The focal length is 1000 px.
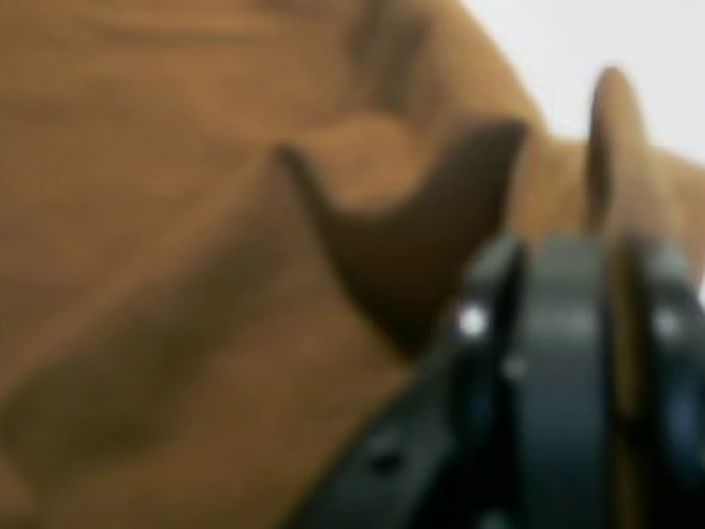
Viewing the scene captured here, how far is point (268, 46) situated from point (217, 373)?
86 millimetres

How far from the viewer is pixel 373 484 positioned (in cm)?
8.4

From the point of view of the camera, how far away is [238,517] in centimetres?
20.9

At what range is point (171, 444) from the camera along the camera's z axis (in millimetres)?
219

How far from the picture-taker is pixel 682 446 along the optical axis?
0.286 feet

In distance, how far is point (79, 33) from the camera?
268 millimetres

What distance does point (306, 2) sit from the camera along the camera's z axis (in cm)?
26.8

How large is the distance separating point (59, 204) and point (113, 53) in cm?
4.2

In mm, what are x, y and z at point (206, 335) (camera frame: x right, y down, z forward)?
(-29, 16, 228)

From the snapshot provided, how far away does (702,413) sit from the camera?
0.288 ft

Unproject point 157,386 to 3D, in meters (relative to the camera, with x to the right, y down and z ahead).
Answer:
(-0.039, 0.026, 0.224)

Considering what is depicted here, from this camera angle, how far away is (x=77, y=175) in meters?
0.250

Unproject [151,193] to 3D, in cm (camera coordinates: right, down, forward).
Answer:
(-4.2, -1.5, 24.6)

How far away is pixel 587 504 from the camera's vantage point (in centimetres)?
9.2
